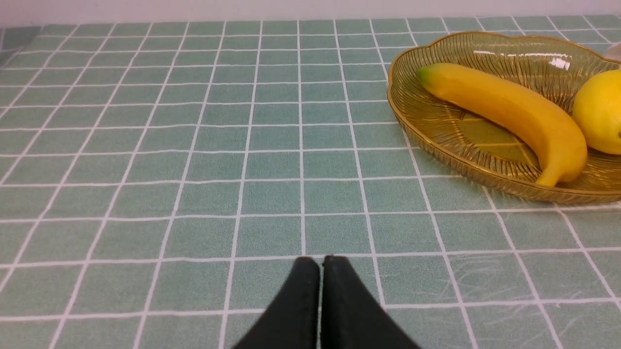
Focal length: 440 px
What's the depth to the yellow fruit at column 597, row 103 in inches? 13.7
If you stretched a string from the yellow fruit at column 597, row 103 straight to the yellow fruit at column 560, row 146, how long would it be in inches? 2.1
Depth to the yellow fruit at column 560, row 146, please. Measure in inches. 13.1
